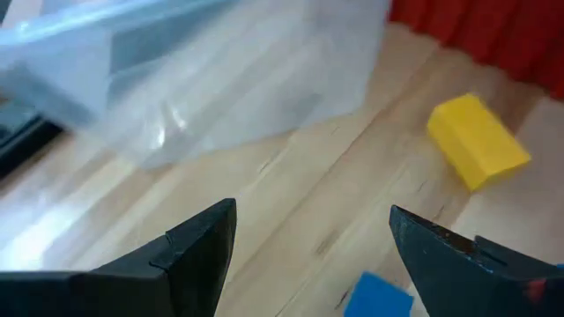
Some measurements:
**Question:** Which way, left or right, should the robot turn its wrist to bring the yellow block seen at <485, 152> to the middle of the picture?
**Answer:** Right.

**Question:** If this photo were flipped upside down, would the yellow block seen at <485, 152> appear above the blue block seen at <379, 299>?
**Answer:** No.

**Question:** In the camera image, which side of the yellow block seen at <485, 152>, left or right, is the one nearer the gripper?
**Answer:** Left.

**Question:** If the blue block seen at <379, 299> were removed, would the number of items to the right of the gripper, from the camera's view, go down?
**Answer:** Yes.

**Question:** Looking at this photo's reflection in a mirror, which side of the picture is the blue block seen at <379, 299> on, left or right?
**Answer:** Left.

